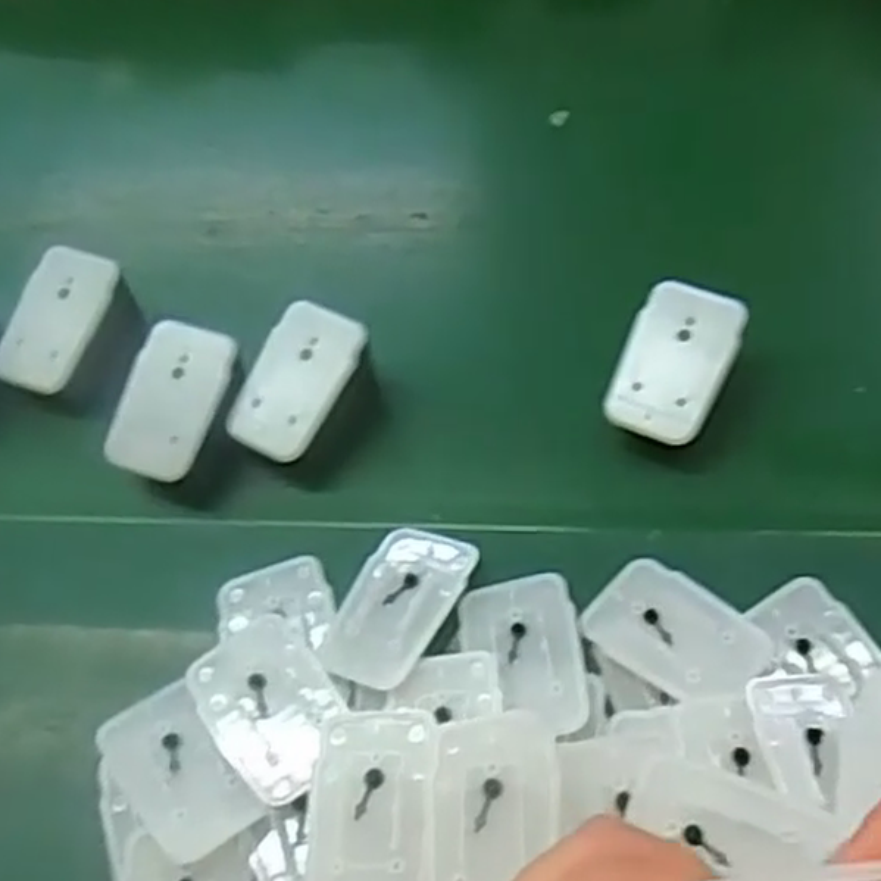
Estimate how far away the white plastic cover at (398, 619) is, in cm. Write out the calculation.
Edge pixels: (438, 534), (354, 683)
Physical span: about 7.0 cm
Apparent span = sqrt((438 - 354)^2 + (683 - 534)^2) = 171 px
Focal length: about 1070 px
Depth = focal length * physical span / apparent span = 1070 * 7.0 / 171 = 43.8 cm
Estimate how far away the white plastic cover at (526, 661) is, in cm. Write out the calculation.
Edge pixels: (556, 573), (556, 737)
Physical span: about 6.4 cm
Apparent span = 737 - 573 = 164 px
Depth = focal length * physical span / apparent span = 1070 * 6.4 / 164 = 41.8 cm
